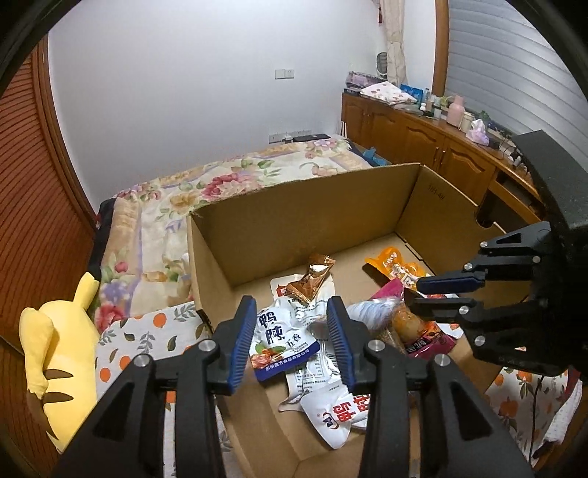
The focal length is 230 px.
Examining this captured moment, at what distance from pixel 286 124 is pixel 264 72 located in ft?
1.786

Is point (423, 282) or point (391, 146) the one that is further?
point (391, 146)

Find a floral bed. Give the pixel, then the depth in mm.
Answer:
[221,184], 982 mm

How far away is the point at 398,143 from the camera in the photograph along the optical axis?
1451 millimetres

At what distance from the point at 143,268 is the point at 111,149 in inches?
57.06

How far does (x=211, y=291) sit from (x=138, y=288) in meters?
0.528

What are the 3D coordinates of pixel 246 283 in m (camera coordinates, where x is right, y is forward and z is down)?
(-0.059, 0.279, 0.050)

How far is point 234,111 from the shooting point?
5.159 ft

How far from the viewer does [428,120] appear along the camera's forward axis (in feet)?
3.867

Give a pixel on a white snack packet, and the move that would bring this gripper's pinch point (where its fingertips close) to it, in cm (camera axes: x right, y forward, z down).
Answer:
(342,416), offset (4.3, 1.8, 11.3)

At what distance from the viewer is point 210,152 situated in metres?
1.729

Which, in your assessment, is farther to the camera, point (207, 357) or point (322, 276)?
point (322, 276)

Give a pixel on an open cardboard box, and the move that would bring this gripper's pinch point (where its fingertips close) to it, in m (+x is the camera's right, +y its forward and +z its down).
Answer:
(305, 213), offset (0.015, 0.117, -0.068)

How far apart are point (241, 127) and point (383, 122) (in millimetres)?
1172

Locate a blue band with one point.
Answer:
[286, 363]

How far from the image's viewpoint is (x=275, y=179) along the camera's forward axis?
3.326 feet

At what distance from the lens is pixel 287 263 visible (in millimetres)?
287

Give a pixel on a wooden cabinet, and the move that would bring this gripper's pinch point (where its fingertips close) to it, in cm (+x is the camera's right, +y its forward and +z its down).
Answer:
[423, 140], offset (88.2, 109.0, -73.4)

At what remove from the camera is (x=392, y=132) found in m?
1.458

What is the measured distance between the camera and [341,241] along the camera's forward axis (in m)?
0.303

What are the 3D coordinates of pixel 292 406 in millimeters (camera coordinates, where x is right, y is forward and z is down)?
(0, 173, 153)

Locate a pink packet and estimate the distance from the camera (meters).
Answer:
[423,344], 0.192 meters

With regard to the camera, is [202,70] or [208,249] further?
[202,70]
